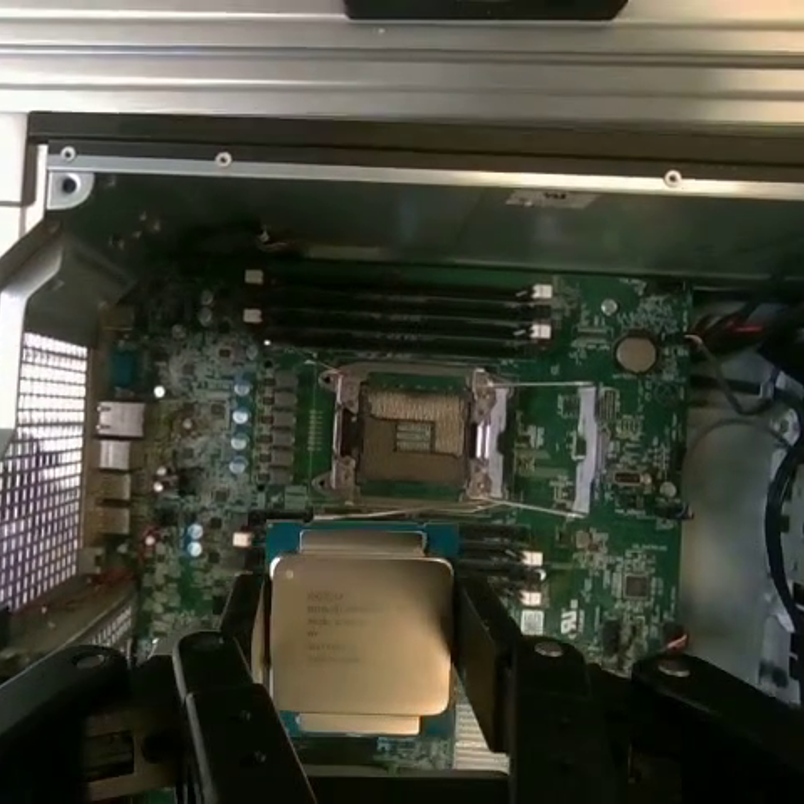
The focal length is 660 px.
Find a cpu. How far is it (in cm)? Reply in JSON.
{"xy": [360, 644], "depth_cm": 13.6}
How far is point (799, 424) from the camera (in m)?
0.341
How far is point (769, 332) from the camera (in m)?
0.347
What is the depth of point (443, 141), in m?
0.205
